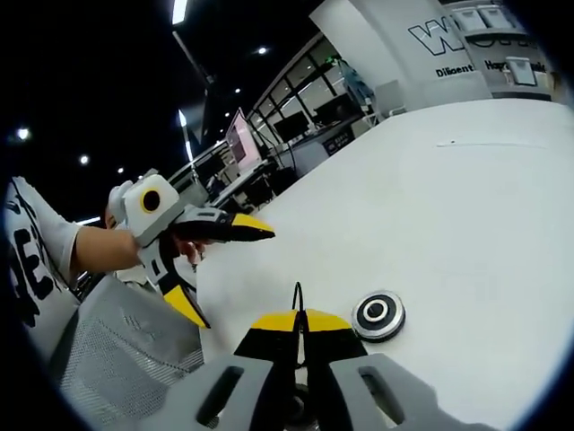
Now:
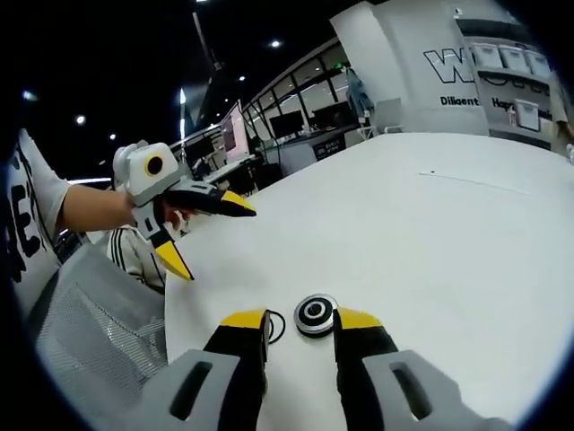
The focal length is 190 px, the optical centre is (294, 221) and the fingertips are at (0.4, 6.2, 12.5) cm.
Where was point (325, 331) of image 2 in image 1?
[390, 335]
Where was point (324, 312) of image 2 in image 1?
[387, 312]
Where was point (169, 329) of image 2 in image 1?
[206, 358]
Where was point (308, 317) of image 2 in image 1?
[368, 320]
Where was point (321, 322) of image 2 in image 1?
[385, 324]
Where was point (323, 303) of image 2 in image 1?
[383, 300]
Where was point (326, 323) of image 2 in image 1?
[390, 325]
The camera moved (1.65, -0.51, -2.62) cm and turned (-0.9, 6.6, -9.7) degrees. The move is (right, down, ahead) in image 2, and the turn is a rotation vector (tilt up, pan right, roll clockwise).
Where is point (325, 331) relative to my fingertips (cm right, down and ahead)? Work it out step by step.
Match in image 1: (390, 335)
Lens distortion: too large to triangulate
Depth ~ 15.1 cm
Right of the camera ~ 2.8 cm
Down from the camera ~ 10.1 cm
From the fingertips = (right, down, depth) - fingertips = (2.8, 10.1, 15.1) - (0.4, 6.2, 12.5) = (2.4, 3.9, 2.6) cm
Between the fingers? no
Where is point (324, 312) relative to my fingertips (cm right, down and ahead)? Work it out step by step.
Match in image 1: (387, 312)
Lens distortion: too large to triangulate
Depth ~ 15.2 cm
Right of the camera ~ 2.6 cm
Down from the camera ~ 8.1 cm
From the fingertips = (right, down, depth) - fingertips = (2.6, 8.1, 15.2) - (0.4, 6.2, 12.5) = (2.2, 1.9, 2.7) cm
Between the fingers? no
